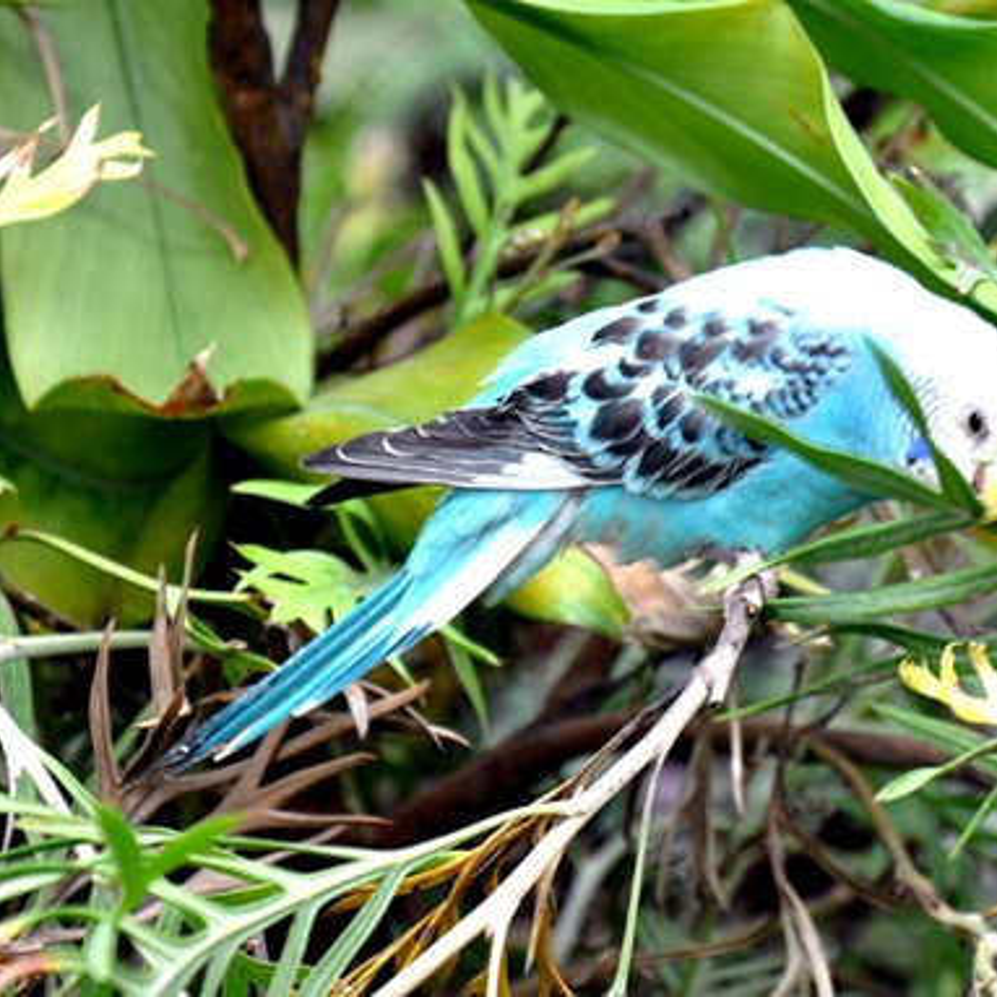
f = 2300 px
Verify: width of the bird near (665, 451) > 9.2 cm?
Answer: No.
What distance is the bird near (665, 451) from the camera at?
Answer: ~16 in.
